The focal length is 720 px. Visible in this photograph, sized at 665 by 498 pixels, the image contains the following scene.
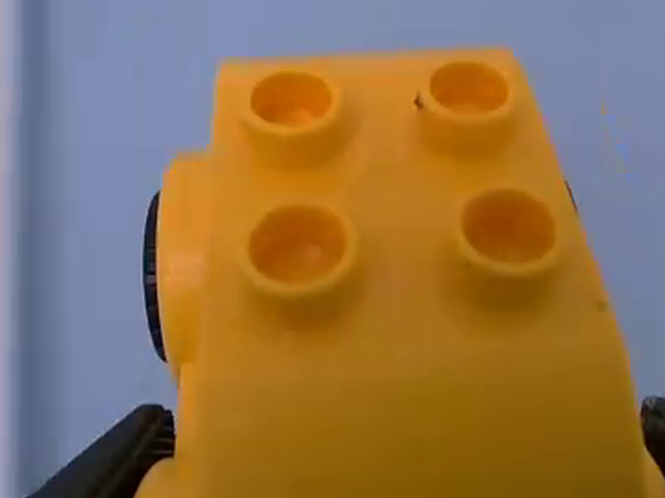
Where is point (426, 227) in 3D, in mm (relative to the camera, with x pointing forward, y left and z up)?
(72, -10, 2)

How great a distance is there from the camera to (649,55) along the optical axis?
0.212m

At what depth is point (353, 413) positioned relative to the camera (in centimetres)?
6.5

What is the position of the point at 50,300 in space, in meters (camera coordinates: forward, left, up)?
(0.198, 0.074, -0.013)

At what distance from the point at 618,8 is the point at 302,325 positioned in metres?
0.195

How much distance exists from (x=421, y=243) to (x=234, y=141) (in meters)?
0.024

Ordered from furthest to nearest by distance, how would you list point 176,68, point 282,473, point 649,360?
1. point 176,68
2. point 649,360
3. point 282,473

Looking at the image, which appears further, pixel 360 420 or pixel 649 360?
pixel 649 360

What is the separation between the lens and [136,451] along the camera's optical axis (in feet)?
0.277

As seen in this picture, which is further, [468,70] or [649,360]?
[649,360]

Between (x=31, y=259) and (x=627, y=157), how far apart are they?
6.69 inches

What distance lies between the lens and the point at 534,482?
6.4cm

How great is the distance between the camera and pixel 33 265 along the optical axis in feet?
0.658

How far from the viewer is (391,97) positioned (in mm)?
81

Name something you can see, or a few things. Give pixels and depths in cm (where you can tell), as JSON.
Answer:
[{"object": "yellow taxi", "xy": [417, 411], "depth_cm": 6.4}, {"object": "black wheel", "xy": [152, 280]}]

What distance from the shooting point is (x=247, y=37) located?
0.706ft

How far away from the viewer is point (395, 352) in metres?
0.066

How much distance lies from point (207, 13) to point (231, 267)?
0.545ft
